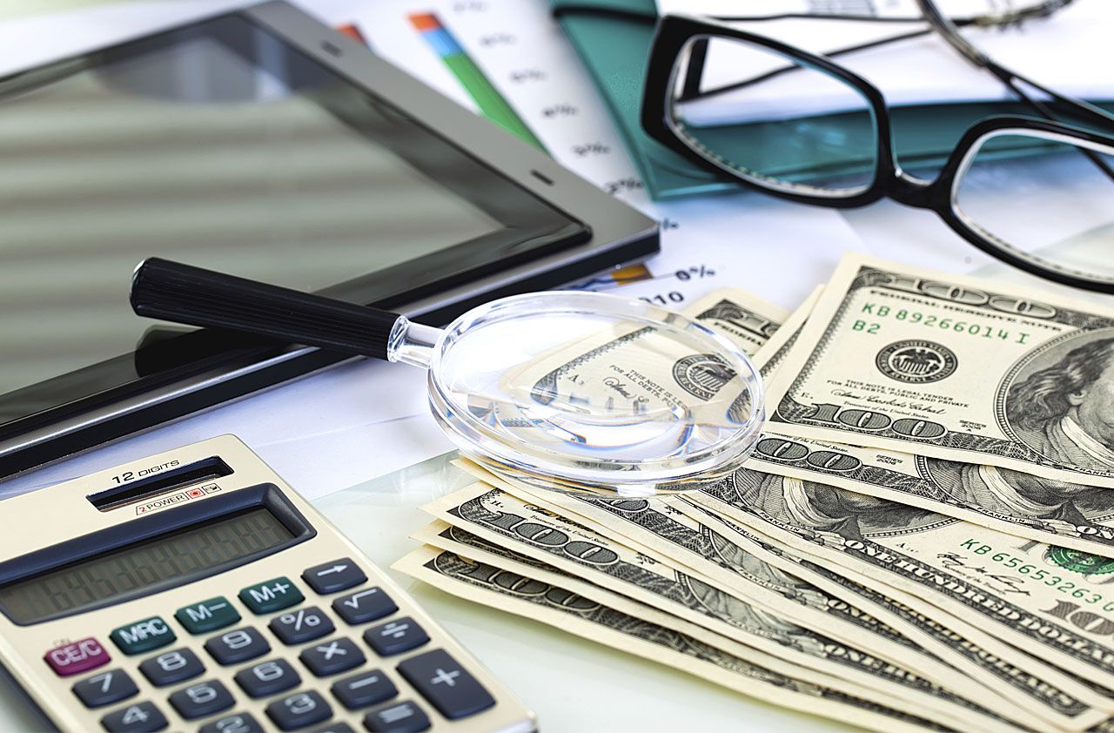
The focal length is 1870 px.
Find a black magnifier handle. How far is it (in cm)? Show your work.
Position in the image: (258, 309)
Opposite edges: (132, 282), (389, 335)
Span in pixels = √((389 − 132)² + (335 − 282)²) = 262 px
Physical span ≈ 5.0 cm
Distance = focal length × physical span / span in pixels = 1870 × 5.0 / 262 = 35.7 cm
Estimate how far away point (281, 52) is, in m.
0.472
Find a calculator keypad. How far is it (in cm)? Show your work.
Position in the image: (279, 669)
Opposite edges: (52, 665), (460, 665)
Span in pixels = 460 − 52 = 408 px
Physical span ≈ 6.4 cm
Distance = focal length × physical span / span in pixels = 1870 × 6.4 / 408 = 29.3 cm
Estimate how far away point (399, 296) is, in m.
0.373
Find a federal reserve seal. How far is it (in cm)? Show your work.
Position in the image: (917, 361)
Opposite edges: (875, 359), (958, 362)
Span in pixels = √((958 − 875)² + (362 − 359)²) = 83 px
Physical span ≈ 1.7 cm
Distance = focal length × physical span / span in pixels = 1870 × 1.7 / 83 = 38.3 cm
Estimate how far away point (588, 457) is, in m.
0.336
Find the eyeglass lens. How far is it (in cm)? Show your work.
Position in the image: (773, 118)
Opposite edges: (673, 71), (875, 167)
Span in pixels = √((875 − 673)² + (167 − 71)²) = 224 px
Physical span ≈ 5.4 cm
Distance = focal length × physical span / span in pixels = 1870 × 5.4 / 224 = 45.1 cm
